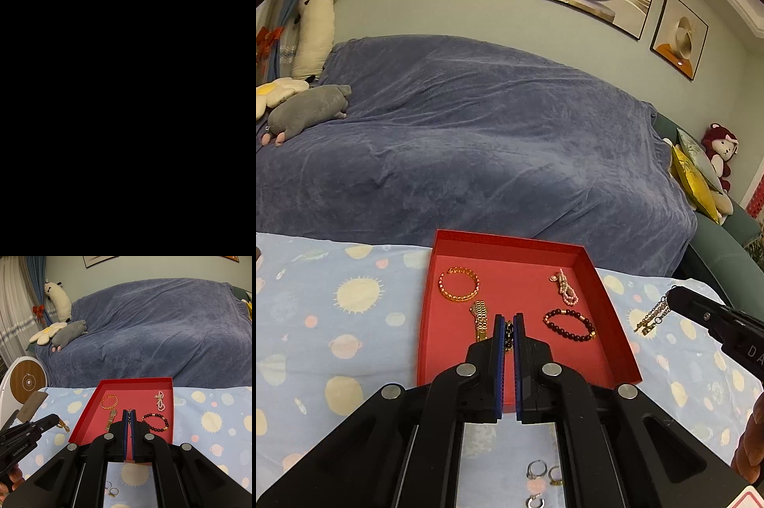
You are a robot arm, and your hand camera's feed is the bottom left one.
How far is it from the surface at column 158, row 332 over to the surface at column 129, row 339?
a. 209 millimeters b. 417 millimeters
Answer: a
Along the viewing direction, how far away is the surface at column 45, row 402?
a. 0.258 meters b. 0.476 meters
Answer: b
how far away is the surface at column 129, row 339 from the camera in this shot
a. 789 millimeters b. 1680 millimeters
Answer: a
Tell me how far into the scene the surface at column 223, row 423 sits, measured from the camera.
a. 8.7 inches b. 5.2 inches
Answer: a
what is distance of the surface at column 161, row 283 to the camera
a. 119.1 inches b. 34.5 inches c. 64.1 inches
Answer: b
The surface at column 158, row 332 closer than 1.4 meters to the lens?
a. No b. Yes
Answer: b
